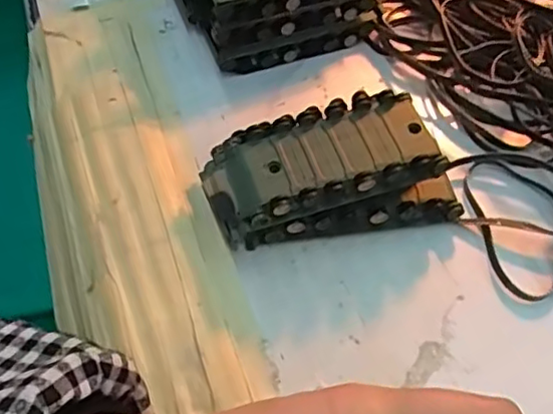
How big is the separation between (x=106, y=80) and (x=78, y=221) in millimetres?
88

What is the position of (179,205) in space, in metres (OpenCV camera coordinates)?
(-0.045, -0.001, 0.297)

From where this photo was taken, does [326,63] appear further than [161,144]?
Yes

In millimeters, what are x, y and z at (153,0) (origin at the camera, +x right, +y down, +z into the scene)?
(-76, -127, 385)

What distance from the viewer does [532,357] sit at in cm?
26.7

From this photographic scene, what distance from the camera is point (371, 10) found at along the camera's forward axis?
35.7cm

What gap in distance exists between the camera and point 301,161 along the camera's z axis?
0.275 m

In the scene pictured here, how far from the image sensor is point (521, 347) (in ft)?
0.882

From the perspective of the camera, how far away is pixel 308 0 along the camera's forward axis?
1.079ft

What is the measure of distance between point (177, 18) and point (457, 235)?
206mm

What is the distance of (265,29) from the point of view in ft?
1.096

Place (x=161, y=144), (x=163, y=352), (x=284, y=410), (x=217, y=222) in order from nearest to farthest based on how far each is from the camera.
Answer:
(x=284, y=410), (x=163, y=352), (x=217, y=222), (x=161, y=144)

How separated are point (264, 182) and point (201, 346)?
0.072m

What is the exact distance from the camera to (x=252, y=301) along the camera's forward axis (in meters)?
0.275

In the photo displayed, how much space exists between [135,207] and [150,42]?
0.391 ft

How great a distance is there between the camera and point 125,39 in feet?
1.192

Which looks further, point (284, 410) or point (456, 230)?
point (456, 230)

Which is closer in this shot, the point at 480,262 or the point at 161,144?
the point at 480,262

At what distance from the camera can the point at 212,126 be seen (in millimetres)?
328

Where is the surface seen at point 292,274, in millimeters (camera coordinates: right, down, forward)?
(7, 29, 283)

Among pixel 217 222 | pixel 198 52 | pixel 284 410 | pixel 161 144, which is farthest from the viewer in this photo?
pixel 198 52

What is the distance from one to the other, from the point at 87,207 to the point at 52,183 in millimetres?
28

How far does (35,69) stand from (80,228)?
0.123 metres
